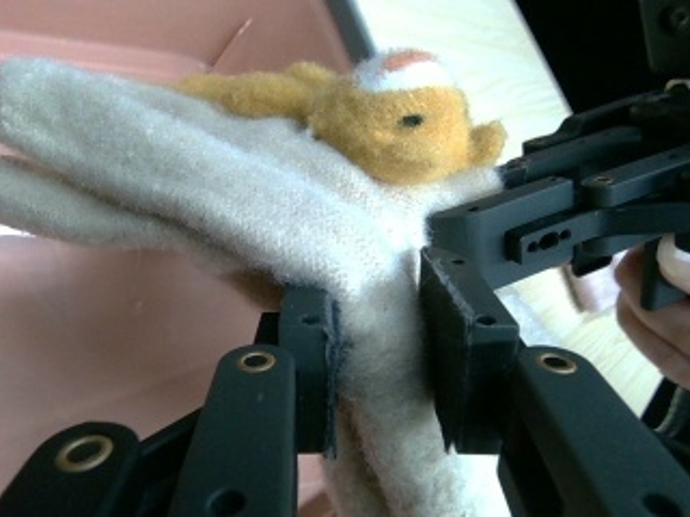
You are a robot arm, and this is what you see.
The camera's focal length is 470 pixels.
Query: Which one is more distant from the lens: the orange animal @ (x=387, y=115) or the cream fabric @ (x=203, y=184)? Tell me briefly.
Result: The orange animal sits farther back.
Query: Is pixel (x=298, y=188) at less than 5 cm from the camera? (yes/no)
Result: No
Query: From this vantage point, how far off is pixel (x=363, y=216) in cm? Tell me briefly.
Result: 10.0 cm from the camera.
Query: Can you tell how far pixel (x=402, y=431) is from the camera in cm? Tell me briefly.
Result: 8.8 cm from the camera.
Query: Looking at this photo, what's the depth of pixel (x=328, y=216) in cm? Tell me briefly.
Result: Estimated at 9.4 cm.
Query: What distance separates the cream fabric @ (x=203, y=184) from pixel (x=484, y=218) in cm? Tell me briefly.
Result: Best guess: 6.3 cm.
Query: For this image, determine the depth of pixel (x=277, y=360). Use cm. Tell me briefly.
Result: Looks like 7.0 cm.
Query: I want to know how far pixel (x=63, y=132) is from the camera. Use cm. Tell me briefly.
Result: About 8.8 cm from the camera.
